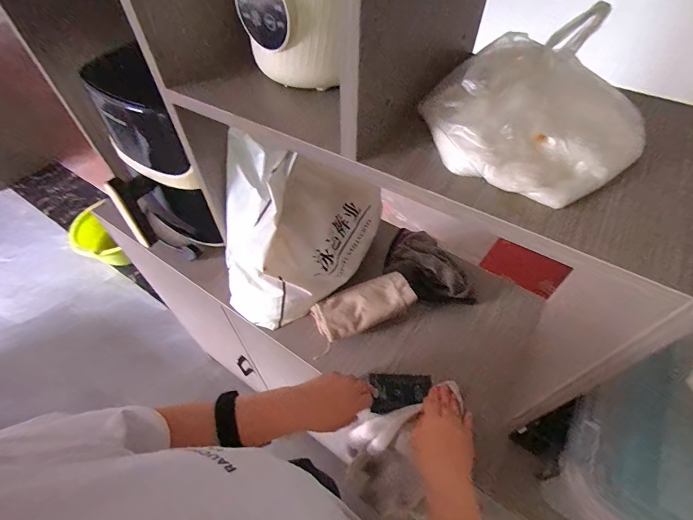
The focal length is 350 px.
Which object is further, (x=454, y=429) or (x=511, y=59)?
(x=454, y=429)

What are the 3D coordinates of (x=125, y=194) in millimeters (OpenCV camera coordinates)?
(-398, -118, 634)

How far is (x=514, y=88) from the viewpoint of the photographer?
0.296 m

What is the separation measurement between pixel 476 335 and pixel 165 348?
1.438 metres

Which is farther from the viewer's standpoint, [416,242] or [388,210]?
[388,210]

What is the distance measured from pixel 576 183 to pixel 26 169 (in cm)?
235.6

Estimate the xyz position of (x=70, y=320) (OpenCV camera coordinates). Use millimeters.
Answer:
(-1208, 266, 1537)

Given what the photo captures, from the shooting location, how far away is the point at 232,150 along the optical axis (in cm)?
51.7

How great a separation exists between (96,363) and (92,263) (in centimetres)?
44.4

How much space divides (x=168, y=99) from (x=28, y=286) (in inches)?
66.40

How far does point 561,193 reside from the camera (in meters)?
0.270

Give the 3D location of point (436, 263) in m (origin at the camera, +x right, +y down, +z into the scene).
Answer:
(0.163, 0.007, 0.638)

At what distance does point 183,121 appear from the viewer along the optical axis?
45.7cm

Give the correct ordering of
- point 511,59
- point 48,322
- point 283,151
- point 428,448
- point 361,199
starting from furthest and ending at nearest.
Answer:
point 48,322
point 361,199
point 283,151
point 428,448
point 511,59

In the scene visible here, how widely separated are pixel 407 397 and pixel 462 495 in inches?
5.48

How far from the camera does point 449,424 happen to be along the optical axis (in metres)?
0.477

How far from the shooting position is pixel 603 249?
0.894 feet

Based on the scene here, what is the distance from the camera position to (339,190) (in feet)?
2.094

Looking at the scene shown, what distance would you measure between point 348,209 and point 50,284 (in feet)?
5.264

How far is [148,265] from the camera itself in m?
1.581

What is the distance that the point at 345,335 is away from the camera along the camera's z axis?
564 millimetres

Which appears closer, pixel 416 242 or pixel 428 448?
pixel 428 448

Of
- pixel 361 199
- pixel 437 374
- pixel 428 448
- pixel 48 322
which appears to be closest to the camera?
pixel 428 448
